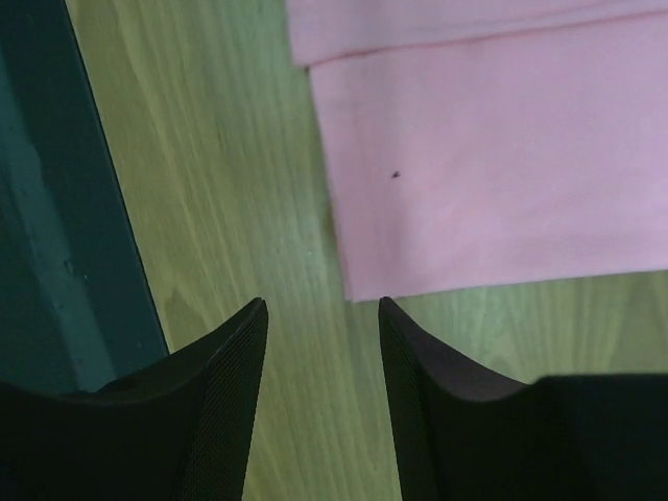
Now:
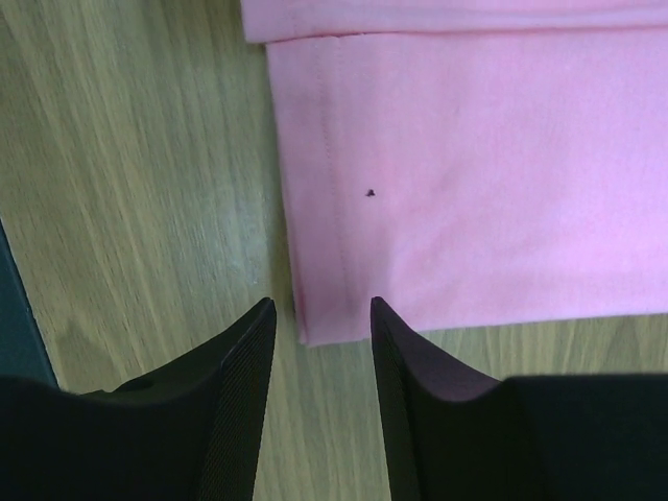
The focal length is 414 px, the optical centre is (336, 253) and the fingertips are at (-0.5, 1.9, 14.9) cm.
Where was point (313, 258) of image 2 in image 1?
[352, 230]
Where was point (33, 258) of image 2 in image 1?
[149, 240]
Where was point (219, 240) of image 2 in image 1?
[281, 221]
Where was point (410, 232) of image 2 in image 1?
[431, 205]
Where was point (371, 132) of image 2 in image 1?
[392, 126]
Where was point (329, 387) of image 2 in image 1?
[373, 339]
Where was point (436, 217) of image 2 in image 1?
[452, 192]
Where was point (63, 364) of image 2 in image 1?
[168, 323]
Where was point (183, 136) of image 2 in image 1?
[251, 140]
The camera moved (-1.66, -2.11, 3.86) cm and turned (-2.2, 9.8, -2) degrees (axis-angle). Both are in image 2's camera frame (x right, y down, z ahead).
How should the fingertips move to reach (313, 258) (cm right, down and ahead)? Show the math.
Match in image 1: (352, 230)
Lens distortion: small
Corrected for the turn = (352, 230) rotated by (2.2, -9.8, 2) degrees = (282, 213)
Shift in y = 213 - 258 = -45 px
Pixels from centre = 213 - 253 = -40 px
Depth = (focal length * move down - pixels from centre * move ahead) / shift = (414 * (-2.11) - (-40) * 3.86) / (-45) = (-873.54 - (-154.4)) / (-45) = -719.14 / (-45) = 16.0 cm
Right of the camera = (x - centre x) * depth / focal length = (313 - 336) * 16.0 / 414 = -0.9 cm
Down from the camera = (y - centre y) * depth / focal length = (258 - 253) * 16.0 / 414 = 0.2 cm
Offset = (right, down, depth) - fingertips = (-0.9, 0.2, 16.0) - (-0.5, 1.9, 14.9) = (-0.4, -1.7, 1.1) cm
Is that point where the fingertips would close? no
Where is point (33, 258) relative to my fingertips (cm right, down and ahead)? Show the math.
Match in image 1: (149, 240)
Lens distortion: small
Corrected for the turn = (149, 240) rotated by (2.2, -9.8, 2) degrees = (56, 213)
Shift in y = 213 - 258 = -45 px
Pixels from centre = 213 - 253 = -40 px
Depth = (focal length * move down - pixels from centre * move ahead) / shift = (414 * (-2.11) - (-40) * 3.86) / (-45) = (-873.54 - (-154.4)) / (-45) = -719.14 / (-45) = 16.0 cm
Right of the camera: about -11.9 cm
Down from the camera: about 0.2 cm
Offset = (right, down, depth) - fingertips = (-11.9, 0.2, 16.0) - (-0.5, 1.9, 14.9) = (-11.4, -1.7, 1.1) cm
Is that point where the fingertips would close? no
